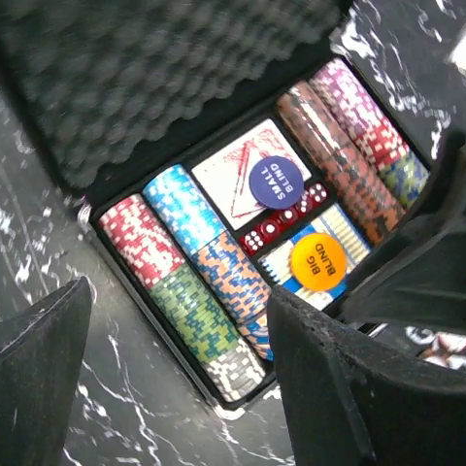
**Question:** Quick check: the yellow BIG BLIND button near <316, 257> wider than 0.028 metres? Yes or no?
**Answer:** yes

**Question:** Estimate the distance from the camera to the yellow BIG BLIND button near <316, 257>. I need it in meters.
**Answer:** 0.35

